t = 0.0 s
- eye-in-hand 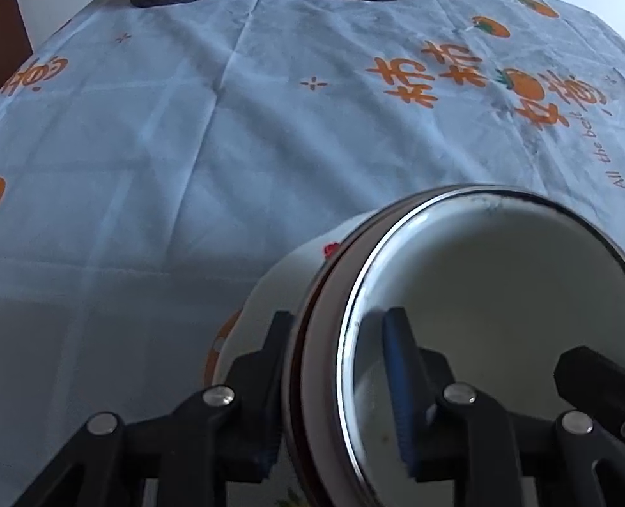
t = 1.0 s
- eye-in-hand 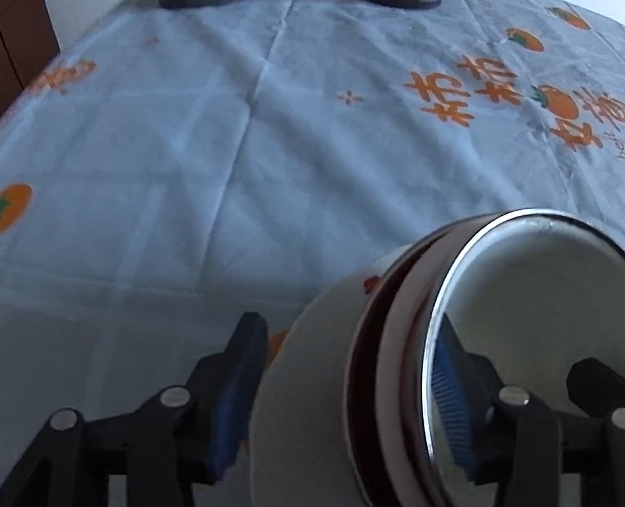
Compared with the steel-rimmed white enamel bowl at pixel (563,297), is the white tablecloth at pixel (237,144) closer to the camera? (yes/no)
no
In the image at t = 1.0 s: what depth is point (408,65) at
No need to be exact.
approximately 33 cm
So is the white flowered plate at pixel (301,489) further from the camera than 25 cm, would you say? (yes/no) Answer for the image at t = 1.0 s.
no
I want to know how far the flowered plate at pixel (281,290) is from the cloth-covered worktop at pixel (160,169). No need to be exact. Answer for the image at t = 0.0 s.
approximately 15 cm
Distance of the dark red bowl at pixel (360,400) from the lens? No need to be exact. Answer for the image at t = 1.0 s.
approximately 9 cm
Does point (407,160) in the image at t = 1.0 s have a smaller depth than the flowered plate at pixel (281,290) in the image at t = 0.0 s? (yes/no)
no
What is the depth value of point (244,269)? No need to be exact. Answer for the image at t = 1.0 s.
approximately 21 cm
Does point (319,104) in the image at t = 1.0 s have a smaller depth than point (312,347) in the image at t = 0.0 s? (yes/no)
no
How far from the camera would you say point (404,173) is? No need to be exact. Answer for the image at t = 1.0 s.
approximately 25 cm
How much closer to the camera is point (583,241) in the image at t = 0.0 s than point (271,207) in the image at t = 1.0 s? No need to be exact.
13 cm
